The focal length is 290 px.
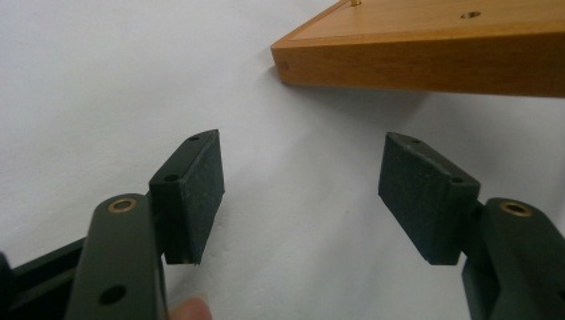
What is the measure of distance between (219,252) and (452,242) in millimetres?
77

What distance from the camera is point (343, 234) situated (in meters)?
0.12

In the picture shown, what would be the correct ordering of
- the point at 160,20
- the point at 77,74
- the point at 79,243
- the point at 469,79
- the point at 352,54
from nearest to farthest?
the point at 79,243
the point at 469,79
the point at 352,54
the point at 77,74
the point at 160,20

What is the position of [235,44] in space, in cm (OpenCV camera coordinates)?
(-2.7, -6.6, 16.4)

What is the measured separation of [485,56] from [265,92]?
9.7cm

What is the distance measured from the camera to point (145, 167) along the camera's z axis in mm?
118

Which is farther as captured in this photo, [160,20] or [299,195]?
[160,20]

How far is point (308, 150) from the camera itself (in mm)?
141

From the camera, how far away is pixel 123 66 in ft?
0.46

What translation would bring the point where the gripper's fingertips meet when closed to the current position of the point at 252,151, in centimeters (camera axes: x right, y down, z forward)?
(-1.9, 0.1, 2.6)

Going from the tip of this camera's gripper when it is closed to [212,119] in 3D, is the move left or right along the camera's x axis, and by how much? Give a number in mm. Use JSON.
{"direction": "left", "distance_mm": 38}

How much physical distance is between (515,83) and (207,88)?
122 millimetres

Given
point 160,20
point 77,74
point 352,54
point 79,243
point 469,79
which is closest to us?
point 79,243

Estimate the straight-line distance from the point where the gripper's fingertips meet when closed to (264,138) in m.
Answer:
0.03

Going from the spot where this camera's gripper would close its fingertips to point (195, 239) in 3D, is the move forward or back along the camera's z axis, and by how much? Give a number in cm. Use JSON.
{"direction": "back", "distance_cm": 3.2}

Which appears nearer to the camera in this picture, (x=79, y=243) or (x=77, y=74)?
(x=79, y=243)

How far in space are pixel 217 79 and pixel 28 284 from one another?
0.11 m

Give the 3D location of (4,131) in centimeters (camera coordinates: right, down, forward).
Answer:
(-10.7, -1.1, 11.1)

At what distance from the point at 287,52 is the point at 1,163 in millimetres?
124

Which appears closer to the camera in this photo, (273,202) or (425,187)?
(425,187)

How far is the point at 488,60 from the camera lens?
82mm

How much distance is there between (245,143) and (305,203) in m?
0.04

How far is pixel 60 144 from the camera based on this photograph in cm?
11.4

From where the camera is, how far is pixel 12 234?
96 millimetres

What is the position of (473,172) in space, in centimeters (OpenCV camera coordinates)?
(10.7, 0.7, 16.0)

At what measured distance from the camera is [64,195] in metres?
0.10

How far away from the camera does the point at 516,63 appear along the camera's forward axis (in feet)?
0.26
